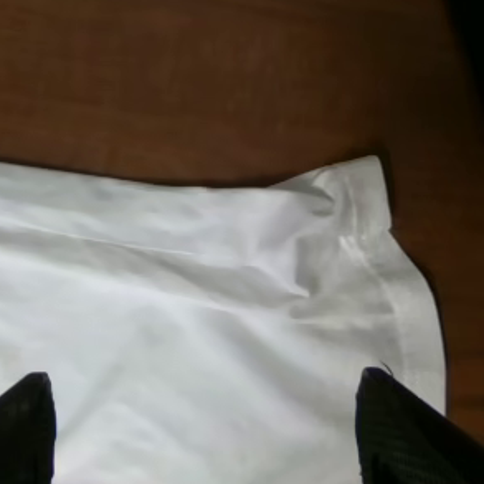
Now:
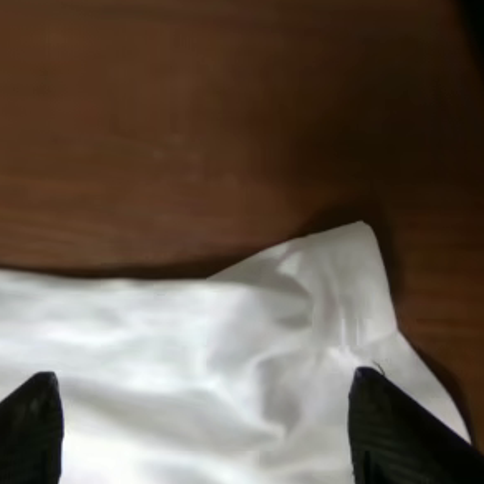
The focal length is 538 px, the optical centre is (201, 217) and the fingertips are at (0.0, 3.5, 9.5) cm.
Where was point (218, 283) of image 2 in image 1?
[270, 190]
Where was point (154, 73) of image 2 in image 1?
[231, 47]
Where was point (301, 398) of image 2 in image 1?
[321, 276]
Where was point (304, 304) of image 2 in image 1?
[329, 203]
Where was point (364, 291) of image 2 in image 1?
[371, 200]
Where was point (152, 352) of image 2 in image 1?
[219, 237]
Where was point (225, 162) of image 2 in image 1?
[278, 112]
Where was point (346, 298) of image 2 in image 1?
[358, 203]
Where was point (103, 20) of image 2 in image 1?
[196, 7]
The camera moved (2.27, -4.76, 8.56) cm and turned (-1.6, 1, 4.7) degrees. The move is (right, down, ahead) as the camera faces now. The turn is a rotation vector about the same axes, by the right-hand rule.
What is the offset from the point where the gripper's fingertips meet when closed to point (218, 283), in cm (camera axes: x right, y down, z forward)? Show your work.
In image 1: (270, 190)
Lens distortion: small
With the camera's turn undone = (270, 190) rotated by (1.6, -1, -4.7) degrees = (258, 170)
Disparity in y = 170 - 283 = -113 px
Pixels from centre = 170 - 217 = -47 px
Depth = (focal length · move down - pixels from centre · move ahead) / disparity = (538 · (-4.76) - (-47) · 8.56) / (-113) = (-2560.88 - (-402.32)) / (-113) = -2158.56 / (-113) = 19.1 cm
Right of the camera = (x - centre x) · depth / focal length = (218 - 201) · 19.1 / 538 = 0.6 cm
Down from the camera = (y - centre y) · depth / focal length = (283 - 217) · 19.1 / 538 = 2.3 cm
Offset = (right, down, depth) - fingertips = (0.6, 2.3, 19.1) - (0.0, 3.5, 9.5) = (0.6, -1.2, 9.6) cm
If I closed now, would that point be between the fingertips? no
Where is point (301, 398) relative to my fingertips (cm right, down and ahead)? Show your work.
In image 1: (321, 276)
Lens distortion: small
With the camera's turn undone = (321, 276) rotated by (1.6, -1, -4.7) degrees = (315, 251)
Disparity in y = 251 - 398 = -147 px
Pixels from centre = 251 - 217 = 34 px
Depth = (focal length · move down - pixels from centre · move ahead) / disparity = (538 · (-4.76) - 34 · 8.56) / (-147) = (-2560.88 - 291.04) / (-147) = -2851.92 / (-147) = 19.4 cm
Right of the camera = (x - centre x) · depth / focal length = (301 - 201) · 19.4 / 538 = 3.6 cm
Down from the camera = (y - centre y) · depth / focal length = (398 - 217) · 19.4 / 538 = 6.5 cm
Offset = (right, down, depth) - fingertips = (3.6, 6.5, 19.4) - (0.0, 3.5, 9.5) = (3.6, 3.0, 9.9) cm
If I closed now, would that point be between the fingertips? no
